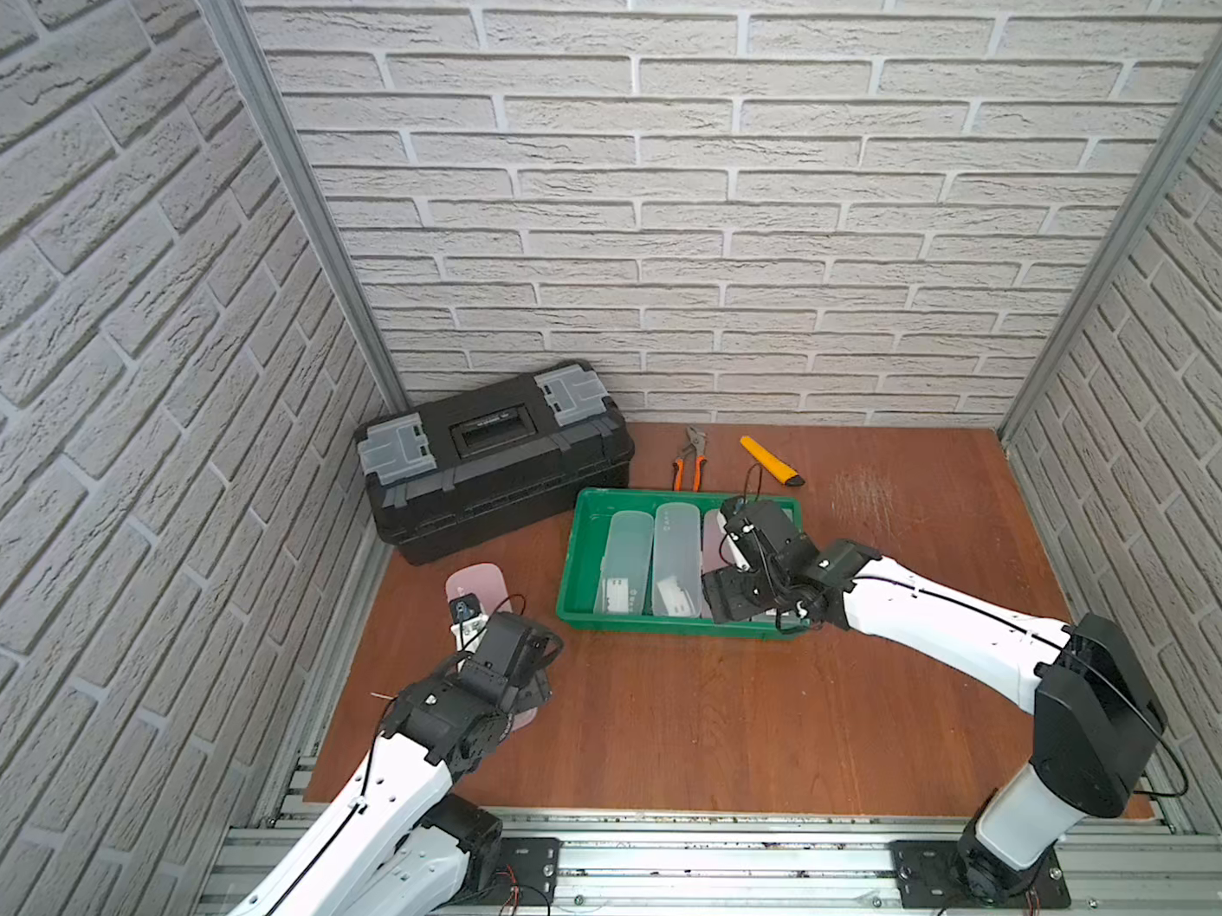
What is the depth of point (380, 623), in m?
0.979
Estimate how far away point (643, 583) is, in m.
0.995
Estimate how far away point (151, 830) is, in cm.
66.2
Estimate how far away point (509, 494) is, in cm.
98.9
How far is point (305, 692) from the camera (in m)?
0.946
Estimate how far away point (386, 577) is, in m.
1.024
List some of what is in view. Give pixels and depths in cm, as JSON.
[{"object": "clear frosted pencil case", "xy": [621, 589], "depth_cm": 98.4}, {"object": "orange handled pliers", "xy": [698, 439], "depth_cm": 120.5}, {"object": "black plastic toolbox", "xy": [436, 474], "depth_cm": 92.8}]
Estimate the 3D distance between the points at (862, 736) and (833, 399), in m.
0.629
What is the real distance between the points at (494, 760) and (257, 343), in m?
0.631
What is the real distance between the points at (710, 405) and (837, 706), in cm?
60.7
